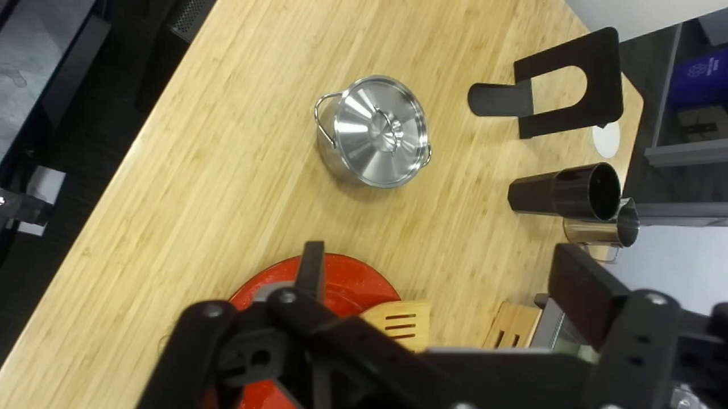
(1) Between the spot at (637,362) and the spot at (500,356), what's the distance?
A) 5 centimeters B) 9 centimeters C) 1 centimeter D) 3 centimeters
Solution: D
(2) In this picture, how far from the camera is the spot at (500,356)?
A) 10 centimeters B) 6 centimeters
Solution: A
(3) How far away from the viewer does the spot at (472,171) sit?
A) 63 centimeters B) 99 centimeters C) 156 centimeters
Solution: A
